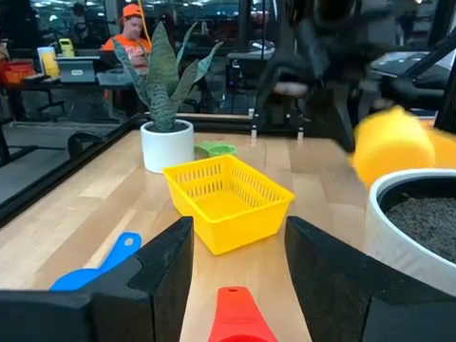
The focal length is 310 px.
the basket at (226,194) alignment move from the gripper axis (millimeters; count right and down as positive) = [14, 134]
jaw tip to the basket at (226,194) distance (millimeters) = 363
